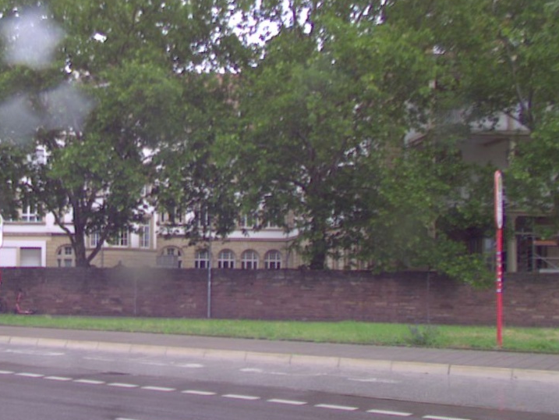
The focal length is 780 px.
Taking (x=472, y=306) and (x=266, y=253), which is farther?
(x=266, y=253)

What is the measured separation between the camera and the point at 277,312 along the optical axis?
3623 cm

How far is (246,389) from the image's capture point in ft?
40.2

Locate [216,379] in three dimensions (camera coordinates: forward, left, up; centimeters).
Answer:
(1357, 109, -285)

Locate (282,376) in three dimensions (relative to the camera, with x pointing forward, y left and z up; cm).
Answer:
(1403, -3, -287)

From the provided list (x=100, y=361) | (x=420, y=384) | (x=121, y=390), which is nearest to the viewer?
(x=121, y=390)

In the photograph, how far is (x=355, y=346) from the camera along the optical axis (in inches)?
725

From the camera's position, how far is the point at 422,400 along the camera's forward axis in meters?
11.8

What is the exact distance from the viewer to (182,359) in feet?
54.7

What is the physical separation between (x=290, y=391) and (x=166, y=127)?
19.5 metres

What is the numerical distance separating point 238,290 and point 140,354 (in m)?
18.8

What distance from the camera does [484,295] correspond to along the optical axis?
3720cm

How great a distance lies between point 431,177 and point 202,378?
25.9 m

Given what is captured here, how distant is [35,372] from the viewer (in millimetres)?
13706

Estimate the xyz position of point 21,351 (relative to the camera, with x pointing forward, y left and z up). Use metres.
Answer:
(18.79, 6.45, -3.48)

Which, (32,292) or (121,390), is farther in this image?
(32,292)

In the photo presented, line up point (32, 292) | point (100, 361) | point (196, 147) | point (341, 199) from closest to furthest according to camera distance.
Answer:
point (100, 361) < point (196, 147) < point (32, 292) < point (341, 199)

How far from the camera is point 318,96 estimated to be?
29.3 metres

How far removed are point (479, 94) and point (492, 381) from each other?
2896cm

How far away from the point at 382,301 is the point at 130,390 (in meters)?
25.9

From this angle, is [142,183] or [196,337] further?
[142,183]

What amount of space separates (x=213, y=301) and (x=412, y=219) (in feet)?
31.1

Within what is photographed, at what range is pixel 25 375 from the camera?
13328mm
